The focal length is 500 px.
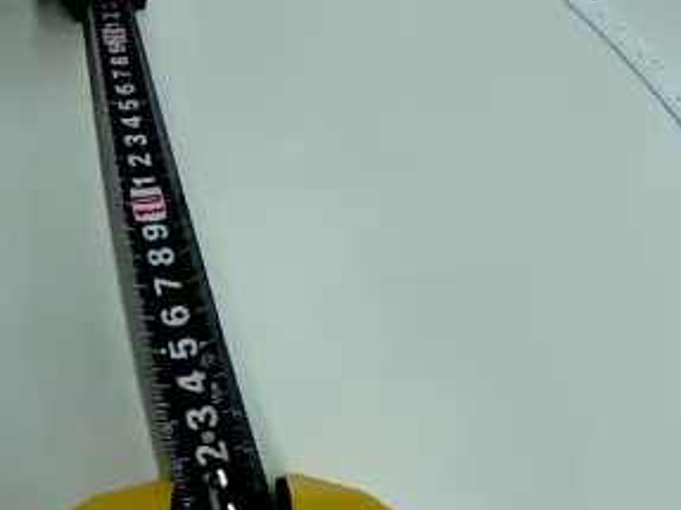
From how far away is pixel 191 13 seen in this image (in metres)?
0.221

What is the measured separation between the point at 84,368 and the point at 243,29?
0.170 meters

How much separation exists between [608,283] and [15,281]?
0.719 feet

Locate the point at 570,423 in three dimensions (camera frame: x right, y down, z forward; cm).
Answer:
(8.0, 5.6, 15.2)

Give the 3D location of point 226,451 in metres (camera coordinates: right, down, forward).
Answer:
(-0.026, 0.048, 0.112)

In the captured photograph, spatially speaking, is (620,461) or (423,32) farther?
(423,32)

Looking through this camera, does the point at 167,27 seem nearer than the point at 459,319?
No

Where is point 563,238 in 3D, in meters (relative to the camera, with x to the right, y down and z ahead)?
(0.091, -0.006, 0.190)

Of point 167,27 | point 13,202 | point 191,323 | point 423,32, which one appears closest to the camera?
point 191,323

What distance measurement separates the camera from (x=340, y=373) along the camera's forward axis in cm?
14.6

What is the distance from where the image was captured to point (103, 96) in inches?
6.79

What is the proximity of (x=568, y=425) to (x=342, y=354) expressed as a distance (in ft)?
0.271

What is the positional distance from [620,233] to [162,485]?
0.660 feet

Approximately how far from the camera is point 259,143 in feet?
0.603

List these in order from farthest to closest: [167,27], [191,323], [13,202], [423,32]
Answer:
[423,32] → [167,27] → [13,202] → [191,323]

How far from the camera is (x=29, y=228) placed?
0.148 metres

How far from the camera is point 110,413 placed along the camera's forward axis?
0.126m

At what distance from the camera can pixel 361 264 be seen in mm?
166

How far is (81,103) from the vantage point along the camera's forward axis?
0.591 ft

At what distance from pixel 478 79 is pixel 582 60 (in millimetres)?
95

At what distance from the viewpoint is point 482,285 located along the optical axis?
17.1cm

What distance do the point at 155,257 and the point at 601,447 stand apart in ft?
0.531

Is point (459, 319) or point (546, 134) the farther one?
point (546, 134)
